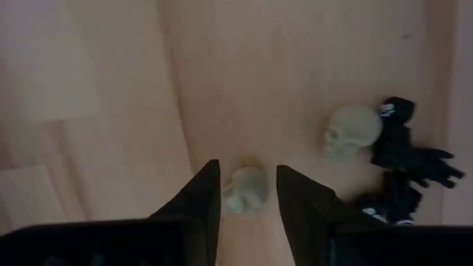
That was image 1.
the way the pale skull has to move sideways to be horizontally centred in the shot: left.
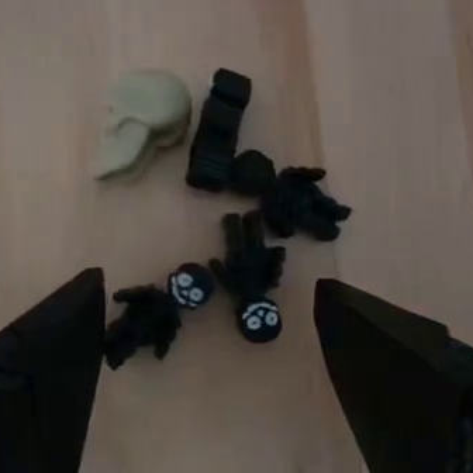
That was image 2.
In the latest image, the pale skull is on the left.
